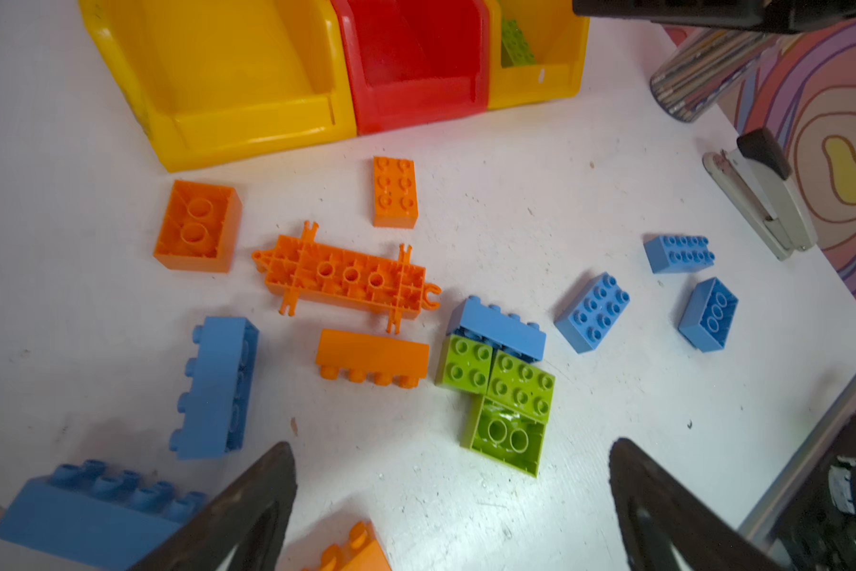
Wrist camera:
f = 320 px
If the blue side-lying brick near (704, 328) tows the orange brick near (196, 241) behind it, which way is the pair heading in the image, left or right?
right
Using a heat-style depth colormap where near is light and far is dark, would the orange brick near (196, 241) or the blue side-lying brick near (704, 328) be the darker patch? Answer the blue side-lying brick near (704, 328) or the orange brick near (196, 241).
the blue side-lying brick
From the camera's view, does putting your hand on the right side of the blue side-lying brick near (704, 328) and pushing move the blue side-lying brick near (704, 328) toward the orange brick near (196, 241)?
yes
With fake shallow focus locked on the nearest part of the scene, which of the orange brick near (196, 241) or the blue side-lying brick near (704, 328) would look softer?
the blue side-lying brick
